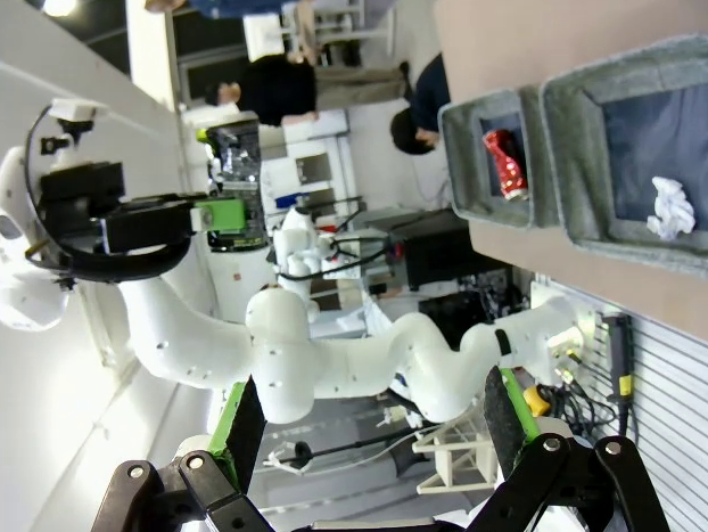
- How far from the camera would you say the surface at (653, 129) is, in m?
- approx. 0.379 m
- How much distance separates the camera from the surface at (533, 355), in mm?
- approx. 811 mm
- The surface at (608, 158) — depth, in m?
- approx. 0.468 m
